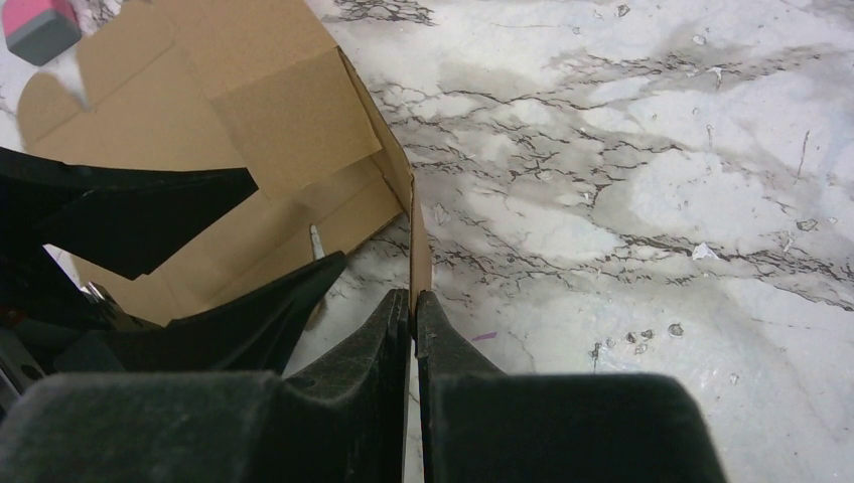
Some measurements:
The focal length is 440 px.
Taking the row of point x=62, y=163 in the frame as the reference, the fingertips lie below it.
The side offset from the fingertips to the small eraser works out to 274 millimeters left.
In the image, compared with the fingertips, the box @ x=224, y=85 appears higher.
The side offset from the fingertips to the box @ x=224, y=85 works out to 63 millimeters left.
